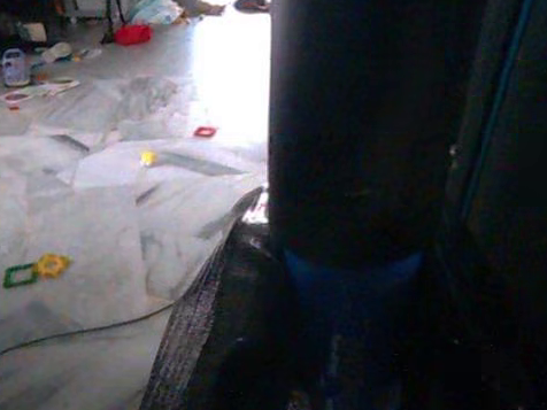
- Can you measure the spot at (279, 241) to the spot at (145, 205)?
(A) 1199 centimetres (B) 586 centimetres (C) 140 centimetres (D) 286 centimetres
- (C) 140 centimetres
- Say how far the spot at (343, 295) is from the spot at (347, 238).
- 1 centimetre
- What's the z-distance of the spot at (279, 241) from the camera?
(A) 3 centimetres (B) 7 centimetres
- (B) 7 centimetres
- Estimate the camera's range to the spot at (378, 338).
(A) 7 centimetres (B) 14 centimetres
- (A) 7 centimetres
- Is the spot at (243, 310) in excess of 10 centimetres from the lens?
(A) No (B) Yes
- (A) No
